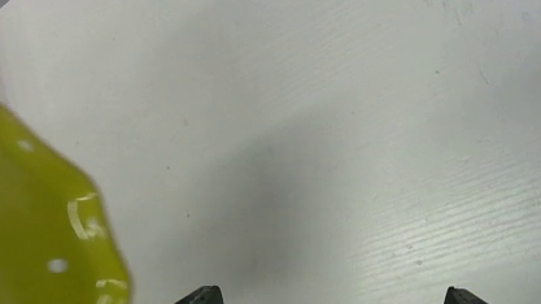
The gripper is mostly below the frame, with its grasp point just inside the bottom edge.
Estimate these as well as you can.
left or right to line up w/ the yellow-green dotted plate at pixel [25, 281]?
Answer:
left
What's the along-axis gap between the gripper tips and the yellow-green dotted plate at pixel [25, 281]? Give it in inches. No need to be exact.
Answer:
2 in
